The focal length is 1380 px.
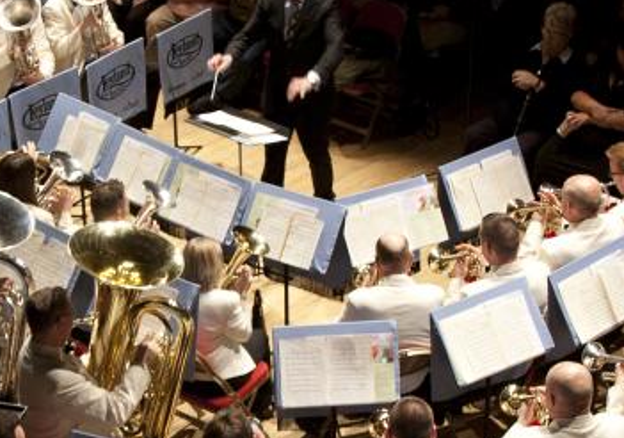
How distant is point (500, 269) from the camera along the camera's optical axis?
6578mm

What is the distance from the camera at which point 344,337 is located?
5870mm

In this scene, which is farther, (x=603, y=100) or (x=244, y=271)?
(x=603, y=100)

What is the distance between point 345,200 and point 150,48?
147 inches

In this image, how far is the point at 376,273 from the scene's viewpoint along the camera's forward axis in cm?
668

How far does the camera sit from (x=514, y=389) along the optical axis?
238 inches

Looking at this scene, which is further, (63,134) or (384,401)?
(63,134)

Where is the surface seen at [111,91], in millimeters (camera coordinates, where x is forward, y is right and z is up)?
(8544, -1249, 791)

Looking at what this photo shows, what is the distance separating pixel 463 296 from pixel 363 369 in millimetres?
887

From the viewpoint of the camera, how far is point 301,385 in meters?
5.80

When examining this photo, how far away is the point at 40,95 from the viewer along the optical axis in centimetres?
816

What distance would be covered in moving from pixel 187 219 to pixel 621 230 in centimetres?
221

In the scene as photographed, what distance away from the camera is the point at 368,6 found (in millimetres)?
9997

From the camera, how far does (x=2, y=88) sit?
897 centimetres

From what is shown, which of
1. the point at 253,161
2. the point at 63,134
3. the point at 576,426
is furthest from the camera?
the point at 253,161

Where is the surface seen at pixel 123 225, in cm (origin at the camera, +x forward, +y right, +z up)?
(580, -80, -3)

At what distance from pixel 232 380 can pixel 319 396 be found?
758 mm

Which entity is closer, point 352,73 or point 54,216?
point 54,216

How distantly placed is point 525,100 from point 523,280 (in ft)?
9.60

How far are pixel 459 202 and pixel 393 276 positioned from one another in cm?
100

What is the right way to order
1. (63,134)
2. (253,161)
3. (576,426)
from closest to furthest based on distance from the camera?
(576,426)
(63,134)
(253,161)

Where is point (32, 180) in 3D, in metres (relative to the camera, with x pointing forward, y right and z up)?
(6.96, -1.42, 0.20)

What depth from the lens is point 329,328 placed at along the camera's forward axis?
584 centimetres
